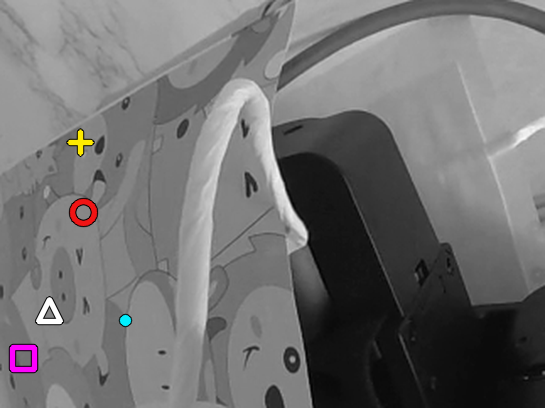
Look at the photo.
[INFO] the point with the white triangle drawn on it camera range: 10 in
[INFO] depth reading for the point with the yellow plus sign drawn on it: 9 in
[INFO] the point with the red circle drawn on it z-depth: 9 in
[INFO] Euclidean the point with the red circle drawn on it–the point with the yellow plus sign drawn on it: 1 in
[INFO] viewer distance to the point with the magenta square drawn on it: 11 in
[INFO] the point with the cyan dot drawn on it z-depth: 8 in
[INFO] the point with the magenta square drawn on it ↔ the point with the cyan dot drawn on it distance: 3 in
